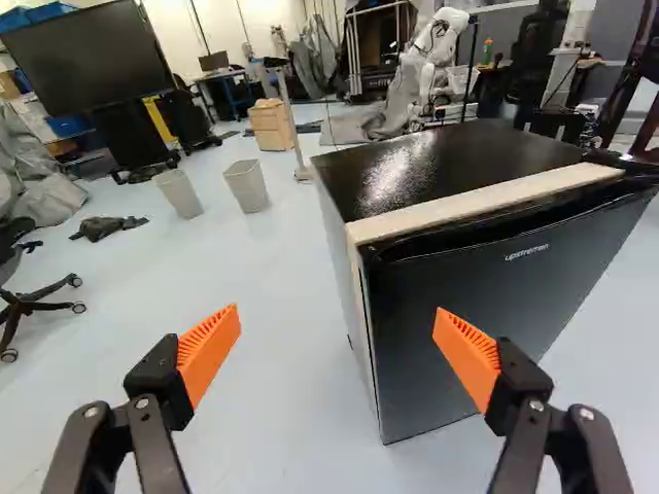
distance camera the point at (183, 55)
Use cm.
Answer:
504.8 cm
Is the point at (570, 263) nearer than 20 cm to the camera or not?
Answer:
No
Give the depth of the point at (153, 227) relative to the camera. Use cm.
Answer:
221.6 cm
Depth-wise, which is further back, the point at (297, 424) or the point at (300, 76)?
Answer:
The point at (300, 76)
what is distance of the point at (240, 410) to the camera
Use cm.
Answer:
89.3 cm
How far does the camera sit from the point at (522, 144), in cm?
Answer:
48.3 cm
How far off is the point at (240, 410) from the point at (570, 263), in cm?
Answer:
104.8 cm
